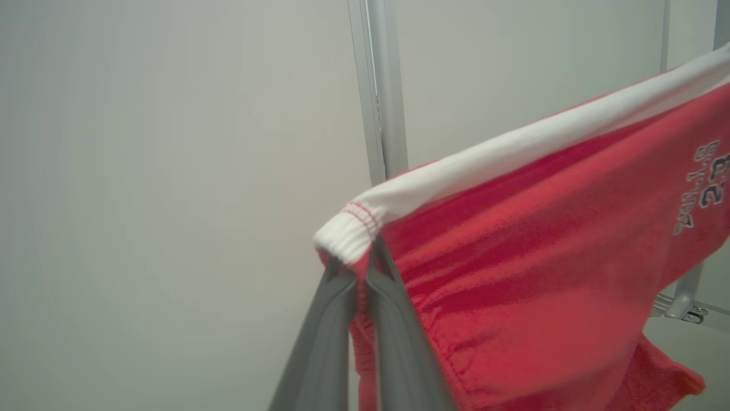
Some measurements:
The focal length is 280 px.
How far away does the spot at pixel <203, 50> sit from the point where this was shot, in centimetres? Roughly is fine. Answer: It's about 30 centimetres away.
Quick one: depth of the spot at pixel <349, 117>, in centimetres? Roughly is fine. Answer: Its depth is about 37 centimetres.
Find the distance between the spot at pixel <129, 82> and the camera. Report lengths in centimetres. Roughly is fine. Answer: It's 29 centimetres away.
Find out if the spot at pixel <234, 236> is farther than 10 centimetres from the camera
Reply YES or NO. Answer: YES
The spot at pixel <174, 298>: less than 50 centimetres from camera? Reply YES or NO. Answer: YES
